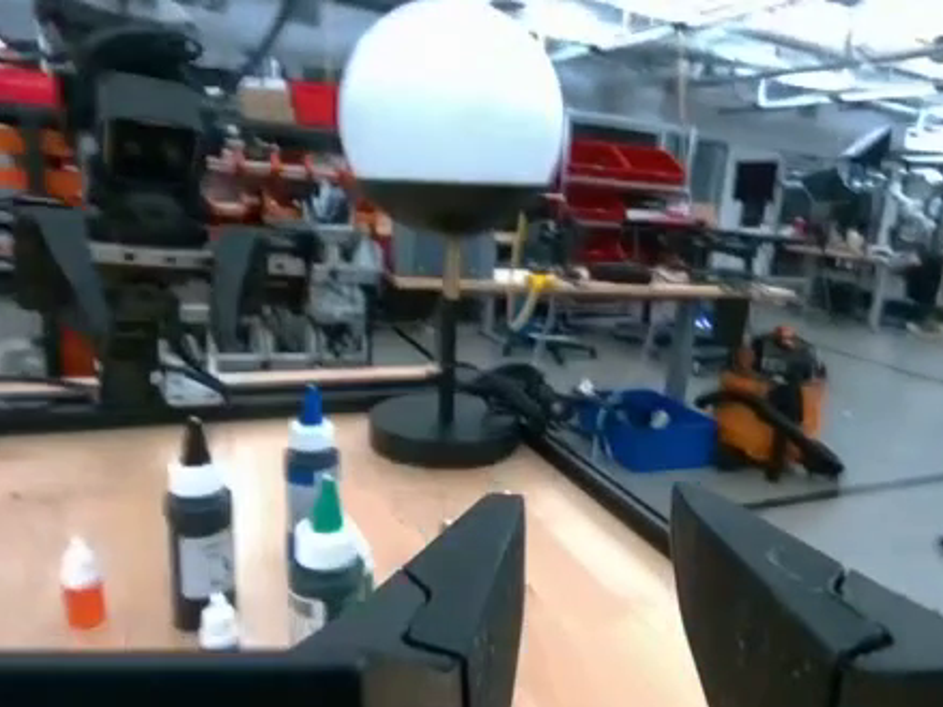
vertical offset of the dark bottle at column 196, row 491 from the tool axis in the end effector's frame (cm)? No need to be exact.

It's 13 cm down in the gripper's frame.

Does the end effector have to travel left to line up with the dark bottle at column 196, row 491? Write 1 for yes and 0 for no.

1

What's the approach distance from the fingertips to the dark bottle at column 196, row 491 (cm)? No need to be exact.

Roughly 24 cm ahead of the tips.

